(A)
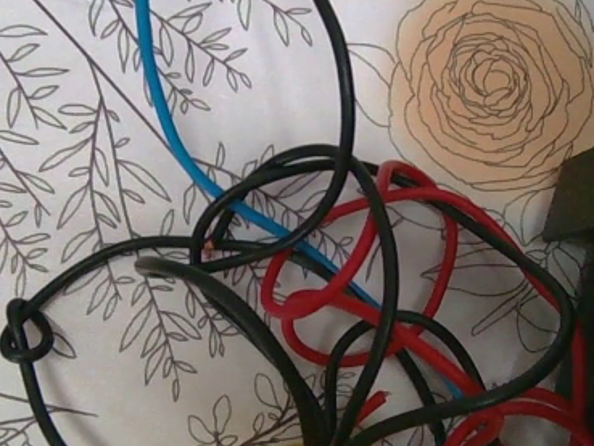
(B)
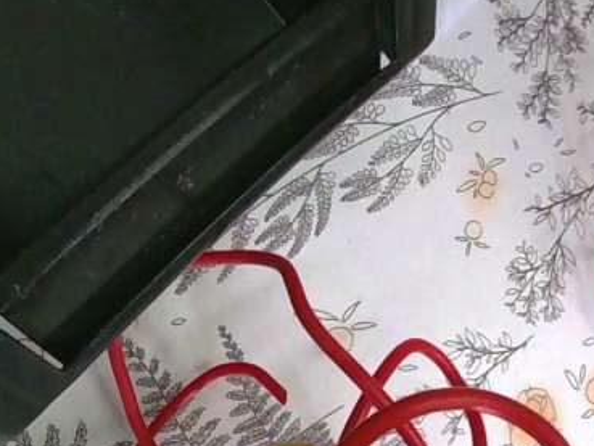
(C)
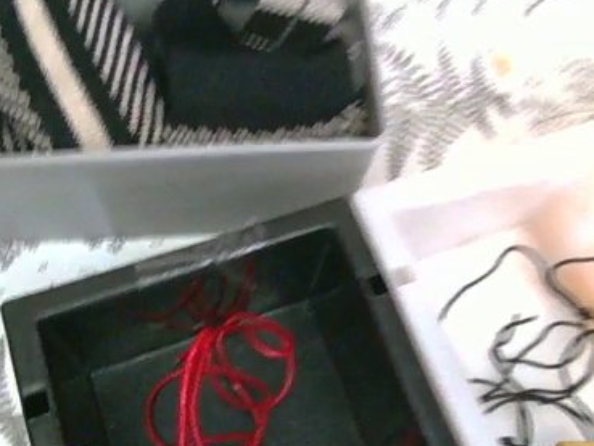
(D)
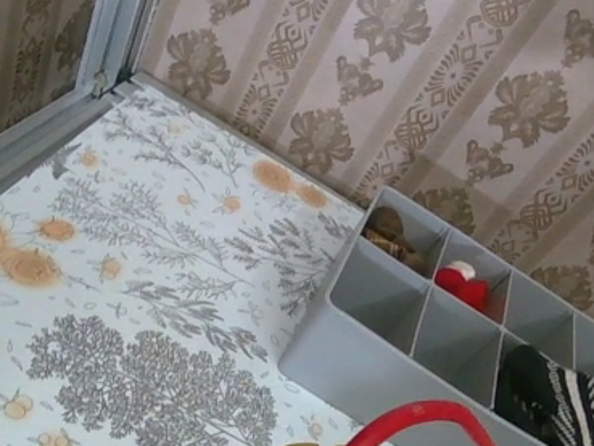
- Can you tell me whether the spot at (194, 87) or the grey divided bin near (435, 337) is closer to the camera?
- Out of the spot at (194, 87) and the grey divided bin near (435, 337), closest to the camera is the grey divided bin near (435, 337).
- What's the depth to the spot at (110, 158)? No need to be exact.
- The depth at the spot at (110, 158) is 50 centimetres.
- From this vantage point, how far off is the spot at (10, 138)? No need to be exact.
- The camera sees the spot at (10, 138) at a depth of 51 centimetres.
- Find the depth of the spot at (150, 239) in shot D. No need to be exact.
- The image puts the spot at (150, 239) in shot D at a depth of 46 centimetres.
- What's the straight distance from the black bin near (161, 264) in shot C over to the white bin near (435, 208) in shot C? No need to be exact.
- A straight line from the black bin near (161, 264) in shot C to the white bin near (435, 208) in shot C would be 10 centimetres long.
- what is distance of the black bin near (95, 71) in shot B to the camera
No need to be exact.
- The black bin near (95, 71) in shot B has a depth from the camera of 14 centimetres.
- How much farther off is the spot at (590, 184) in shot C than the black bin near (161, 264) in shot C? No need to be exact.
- The camera's distance to the spot at (590, 184) in shot C is greater than its distance to the black bin near (161, 264) in shot C by 6 centimetres.
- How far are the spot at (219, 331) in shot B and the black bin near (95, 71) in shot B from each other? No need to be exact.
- The distance from the spot at (219, 331) in shot B to the black bin near (95, 71) in shot B is 7 centimetres.
